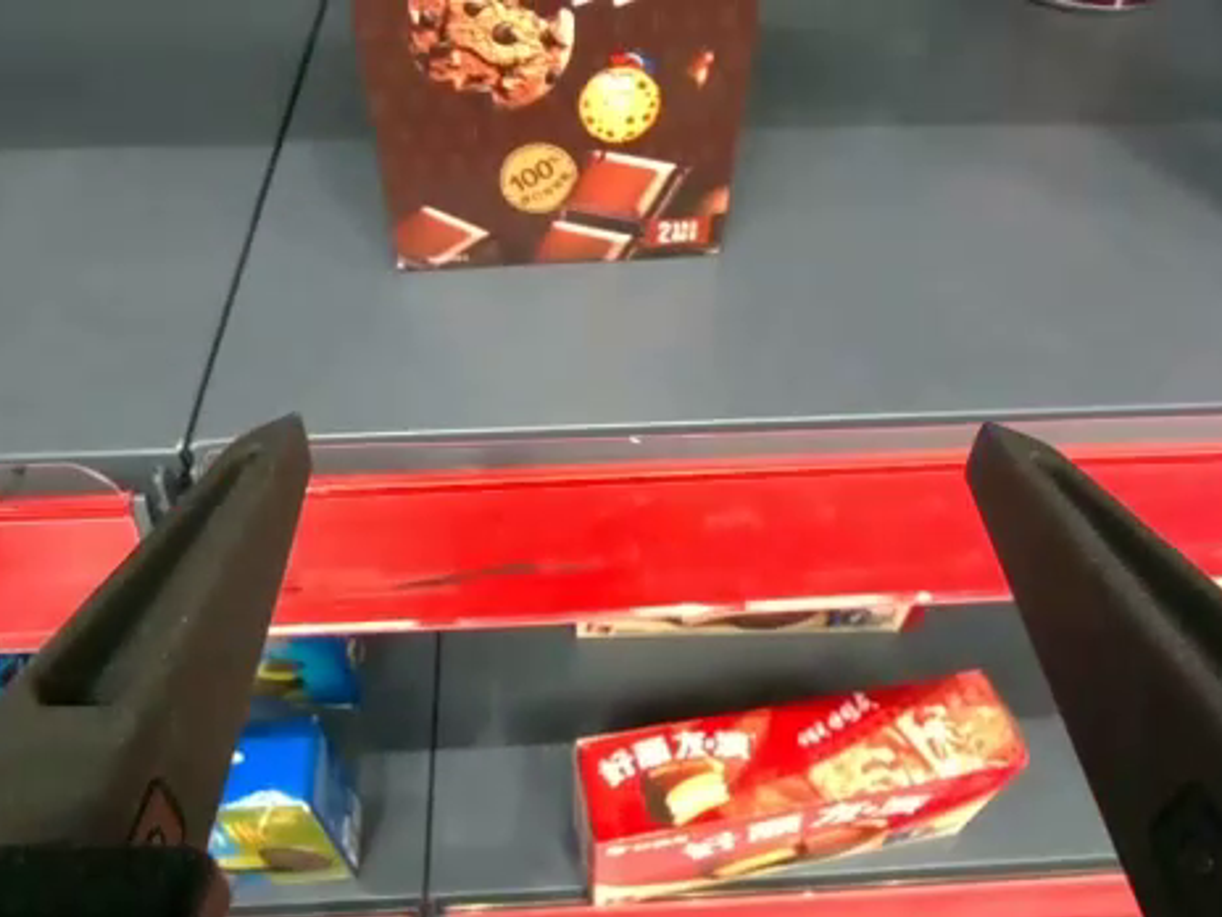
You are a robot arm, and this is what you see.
> which direction does the red box seen at (801, 776) need to be dragged to reach the brown cookie box seen at (554, 130), right or left?
(a) right (b) left
(b) left
> The red box seen at (801, 776) stays put while the brown cookie box seen at (554, 130) is moved to it. Is that move closer to the camera or farther from the camera?
(a) farther (b) closer
(a) farther
> For the red box seen at (801, 776) to reach the brown cookie box seen at (554, 130), which vertical direction in the image does it need to move?
(a) down (b) up
(b) up
